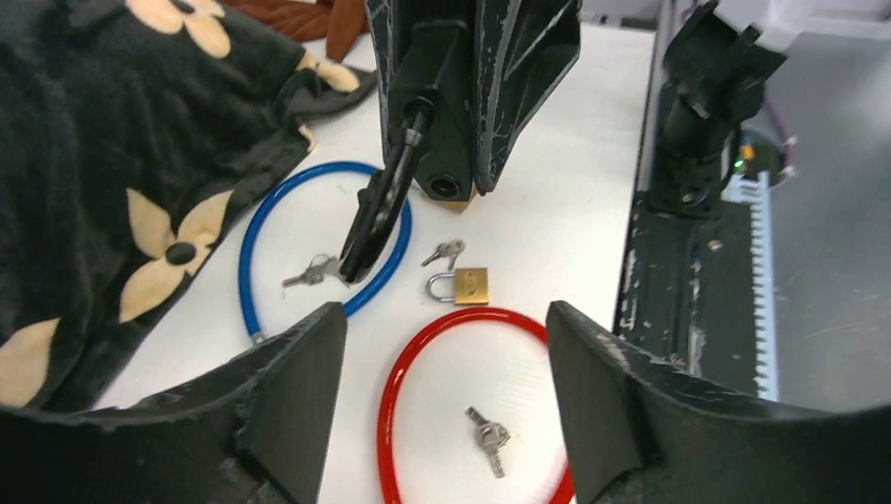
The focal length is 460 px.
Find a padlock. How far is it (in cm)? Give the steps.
Pixel: (469, 277)
Edges: (427, 286), (488, 286)
Apparent span = 488 - 427 = 61 px
True span ≈ 5.8 cm
Depth = focal length * true span / apparent span = 460 * 5.8 / 61 = 43.7 cm
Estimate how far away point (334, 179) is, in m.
0.513
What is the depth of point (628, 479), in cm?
8.1
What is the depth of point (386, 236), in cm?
12.4
